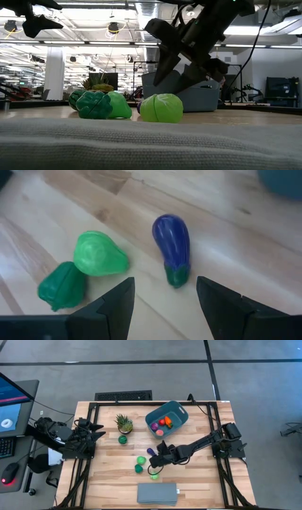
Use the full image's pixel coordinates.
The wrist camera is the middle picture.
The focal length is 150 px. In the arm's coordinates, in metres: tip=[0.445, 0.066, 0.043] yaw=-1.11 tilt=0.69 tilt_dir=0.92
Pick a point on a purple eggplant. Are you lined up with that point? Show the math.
Purple eggplant: pixel (172, 247)
Where the gripper would land if it went straight down: (176, 285)
Gap right in the image ≈ -0.001 m
Gap up in the image ≈ 0.034 m
Image right, in the arm's axes = (cos(yaw), sin(yaw)) = (cos(-1.11), sin(-1.11)) = (0.445, -0.896)
Image up, in the arm's axes = (-sin(yaw), cos(yaw)) = (0.896, 0.445)
Move = gap right × image right + gap up × image up = -0.001 × (0.445, -0.896) + 0.034 × (0.896, 0.445) = (0.030, 0.016) m
New position = tip + move = (0.445, 0.066) + (0.030, 0.016) = (0.475, 0.082) m
Length of the move = √(0.030² + 0.016²) = 0.034 m
Lined up (within 0.02 m)? 0.034 ≥ 0.02, so no
